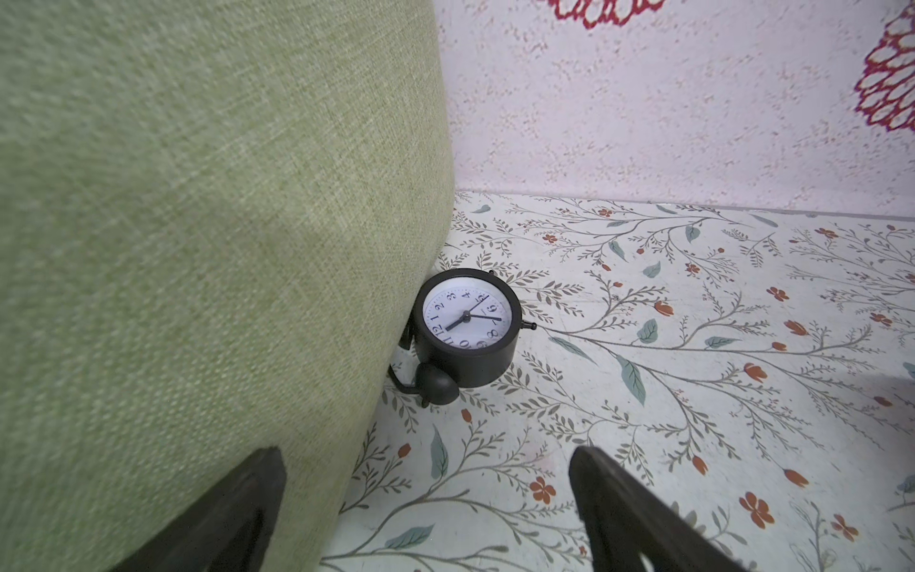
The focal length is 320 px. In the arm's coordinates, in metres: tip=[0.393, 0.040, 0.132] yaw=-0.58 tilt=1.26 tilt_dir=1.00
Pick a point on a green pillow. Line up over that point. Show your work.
Green pillow: at (198, 248)
Going straight down, the gripper lands at: (439, 543)
Error right in the image ≈ -0.060 m
Error up in the image ≈ 0.032 m
Image right, in the arm's axes = (cos(yaw), sin(yaw)) = (cos(-0.58), sin(-0.58)) = (0.836, -0.548)
Image up, in the arm's axes = (-sin(yaw), cos(yaw)) = (0.548, 0.836)
Move = error right × image right + error up × image up = -0.060 × (0.836, -0.548) + 0.032 × (0.548, 0.836) = (-0.033, 0.060) m
Target = tip + move = (0.393, 0.040) + (-0.033, 0.060) = (0.360, 0.100) m
Length of the move = √((-0.033)² + 0.060²) = 0.068 m
Lined up before the move (within 0.02 m)? 0.068 ≥ 0.02, so no
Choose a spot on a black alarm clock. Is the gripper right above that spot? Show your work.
Black alarm clock: at (465, 322)
Going straight down, the gripper lands at: (439, 543)
Error right in the image ≈ 0.021 m
Error up in the image ≈ 0.131 m
Image right, in the arm's axes = (cos(yaw), sin(yaw)) = (cos(-0.58), sin(-0.58)) = (0.836, -0.548)
Image up, in the arm's axes = (-sin(yaw), cos(yaw)) = (0.548, 0.836)
Move = error right × image right + error up × image up = 0.021 × (0.836, -0.548) + 0.131 × (0.548, 0.836) = (0.089, 0.098) m
Target = tip + move = (0.393, 0.040) + (0.089, 0.098) = (0.482, 0.138) m
Length of the move = √(0.089² + 0.098²) = 0.132 m
Lined up (within 0.02 m)? 0.132 ≥ 0.02, so no
